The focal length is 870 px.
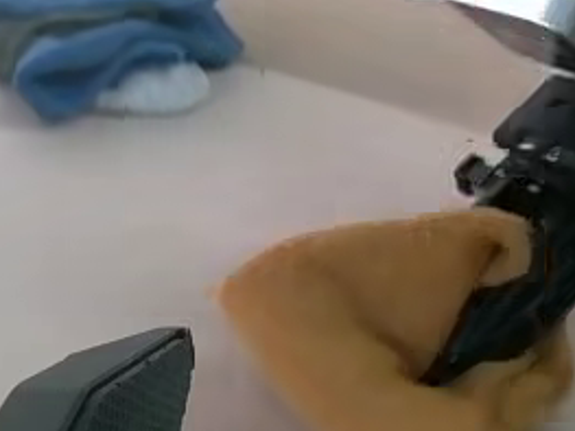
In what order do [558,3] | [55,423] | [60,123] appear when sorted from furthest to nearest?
1. [60,123]
2. [558,3]
3. [55,423]

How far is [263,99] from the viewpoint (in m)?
0.441

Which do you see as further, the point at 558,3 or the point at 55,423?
the point at 558,3

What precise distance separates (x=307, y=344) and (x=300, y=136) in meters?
0.195

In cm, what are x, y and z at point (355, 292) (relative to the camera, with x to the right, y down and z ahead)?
(1.8, 2.0, 22.8)

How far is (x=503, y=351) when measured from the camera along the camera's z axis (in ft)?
0.784

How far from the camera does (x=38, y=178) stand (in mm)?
342

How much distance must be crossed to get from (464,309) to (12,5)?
0.993ft

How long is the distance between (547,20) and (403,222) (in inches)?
2.54

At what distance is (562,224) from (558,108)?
0.118 ft

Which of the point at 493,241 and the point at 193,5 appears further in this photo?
the point at 193,5

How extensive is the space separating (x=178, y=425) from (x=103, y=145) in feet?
0.942

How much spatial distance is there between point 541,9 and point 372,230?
2.73 inches

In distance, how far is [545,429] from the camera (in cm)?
24.3

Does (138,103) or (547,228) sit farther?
(138,103)

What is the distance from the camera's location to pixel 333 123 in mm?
423

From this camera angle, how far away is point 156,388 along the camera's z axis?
0.296 feet

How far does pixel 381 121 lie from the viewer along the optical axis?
1.423 feet

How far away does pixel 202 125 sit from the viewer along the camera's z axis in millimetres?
401

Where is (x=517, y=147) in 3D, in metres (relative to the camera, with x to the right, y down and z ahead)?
(0.066, -0.020, 0.248)

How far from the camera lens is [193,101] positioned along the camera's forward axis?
16.64 inches

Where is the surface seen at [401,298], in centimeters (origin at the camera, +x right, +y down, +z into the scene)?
(3.0, 2.2, 23.0)

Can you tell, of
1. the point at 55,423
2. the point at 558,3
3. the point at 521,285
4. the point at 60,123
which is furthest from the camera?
the point at 60,123
